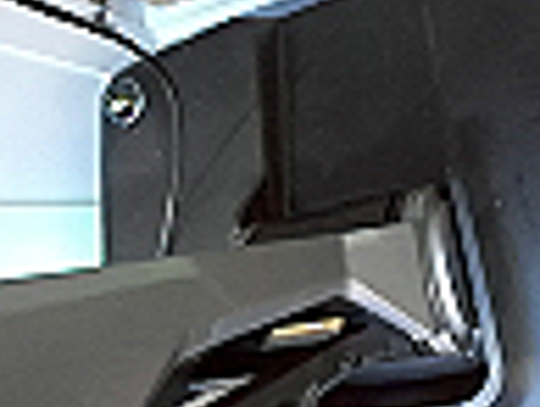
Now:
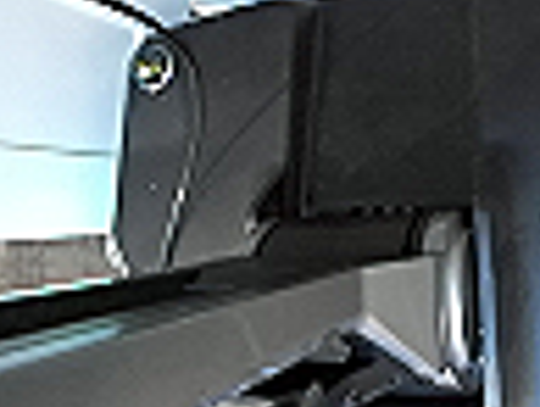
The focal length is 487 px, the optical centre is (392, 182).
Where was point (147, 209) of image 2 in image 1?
[136, 239]
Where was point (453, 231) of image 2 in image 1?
[431, 203]
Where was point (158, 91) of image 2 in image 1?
[131, 125]
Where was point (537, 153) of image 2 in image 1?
[502, 121]
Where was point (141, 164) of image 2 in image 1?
[124, 196]
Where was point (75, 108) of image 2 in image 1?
[52, 156]
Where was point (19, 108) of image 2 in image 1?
out of view
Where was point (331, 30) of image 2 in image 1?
[292, 43]
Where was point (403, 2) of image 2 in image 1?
[357, 6]
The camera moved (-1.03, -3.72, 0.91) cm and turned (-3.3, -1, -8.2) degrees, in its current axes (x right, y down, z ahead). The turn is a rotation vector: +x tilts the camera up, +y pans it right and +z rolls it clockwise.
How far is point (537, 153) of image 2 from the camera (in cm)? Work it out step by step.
Match in image 1: (502, 121)
Lens distortion: small
Corrected for the turn = (502, 121) rotated by (3.3, 1, 8.2) degrees = (522, 109)
Disparity in y = 109 - 153 = -44 px
Pixels from centre = 109 - 182 = -73 px
Depth = (focal length × move down - pixels from centre × move ahead) / disparity = (487 × (-3.72) - (-73) × 0.91) / (-44) = (-1811.64 - (-66.43)) / (-44) = -1745.21 / (-44) = 39.7 cm
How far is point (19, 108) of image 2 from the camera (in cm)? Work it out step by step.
Match in image 1: out of view, so can't triangulate
Depth ≈ 56.9 cm
